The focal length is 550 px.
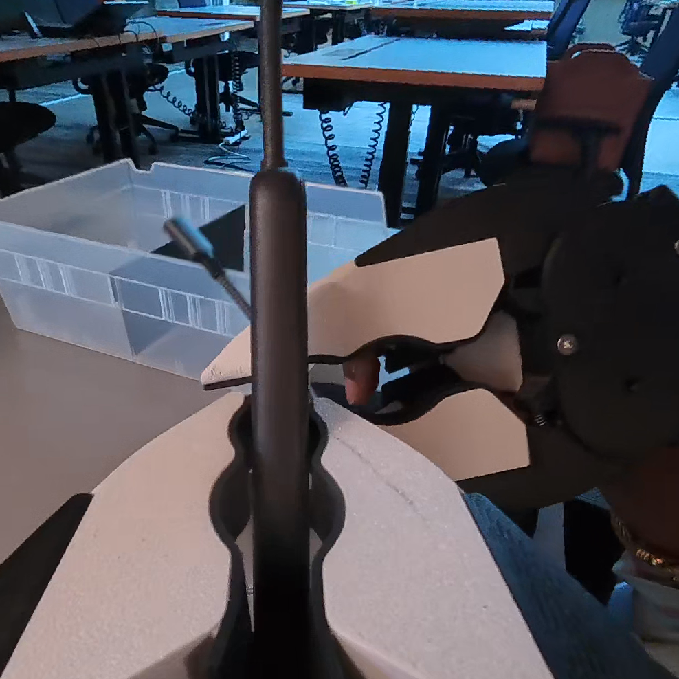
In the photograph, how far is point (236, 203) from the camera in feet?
1.882

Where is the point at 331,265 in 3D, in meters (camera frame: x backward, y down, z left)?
(-0.567, -0.066, 0.012)

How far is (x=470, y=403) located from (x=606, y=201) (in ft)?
0.224

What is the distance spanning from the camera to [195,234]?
0.864 feet

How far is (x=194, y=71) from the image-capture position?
13.701 ft

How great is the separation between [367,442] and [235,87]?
5087 mm

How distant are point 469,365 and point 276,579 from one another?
0.111 metres

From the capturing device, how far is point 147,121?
14.011ft

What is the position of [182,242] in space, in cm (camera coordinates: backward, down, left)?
(-26.2, -4.2, 7.4)

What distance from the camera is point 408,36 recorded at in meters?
2.788

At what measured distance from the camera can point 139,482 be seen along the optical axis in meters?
0.091

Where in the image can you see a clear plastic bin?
[80,266]

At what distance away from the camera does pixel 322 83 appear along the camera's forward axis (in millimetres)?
1916

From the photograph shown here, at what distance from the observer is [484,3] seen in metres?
2.997

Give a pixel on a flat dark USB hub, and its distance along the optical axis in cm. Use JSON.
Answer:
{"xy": [276, 280], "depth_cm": 10.8}
